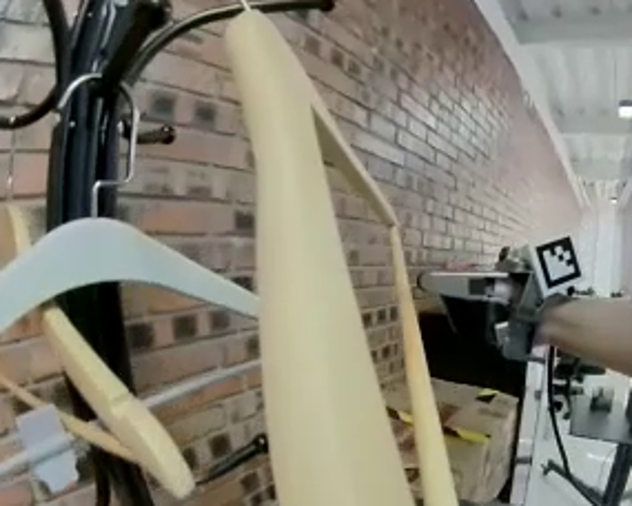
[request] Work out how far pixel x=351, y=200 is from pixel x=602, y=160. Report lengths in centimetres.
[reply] Approximately 467 centimetres.
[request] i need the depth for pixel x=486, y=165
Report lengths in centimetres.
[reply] About 156 centimetres from the camera.
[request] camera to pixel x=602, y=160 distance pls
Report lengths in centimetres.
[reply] 353 centimetres, roughly.
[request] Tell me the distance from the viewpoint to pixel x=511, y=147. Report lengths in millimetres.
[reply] 1852 millimetres from the camera.
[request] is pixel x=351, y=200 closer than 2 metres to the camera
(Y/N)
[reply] Y
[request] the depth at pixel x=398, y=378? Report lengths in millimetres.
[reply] Approximately 1049 millimetres.
